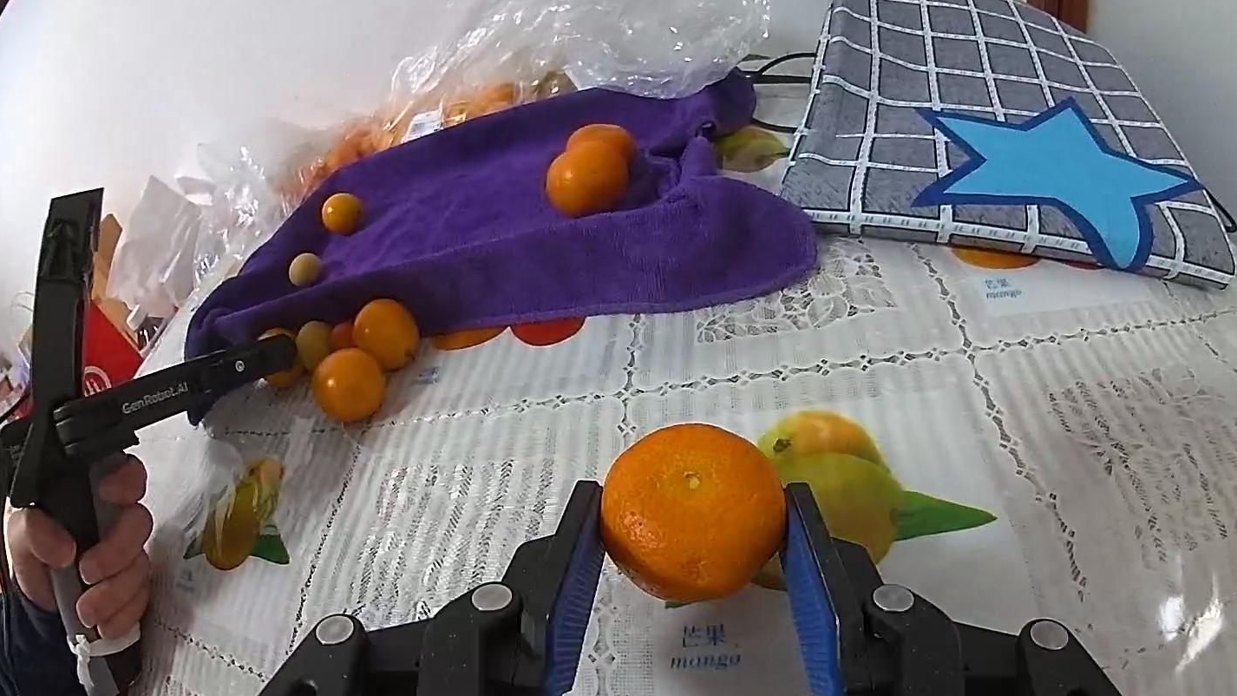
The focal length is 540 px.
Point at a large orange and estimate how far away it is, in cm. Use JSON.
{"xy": [693, 512], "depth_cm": 10.1}
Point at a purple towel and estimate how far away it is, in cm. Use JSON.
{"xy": [640, 253], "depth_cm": 20.5}
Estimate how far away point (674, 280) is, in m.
0.21
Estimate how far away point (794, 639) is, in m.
0.12
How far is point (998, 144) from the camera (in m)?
0.23
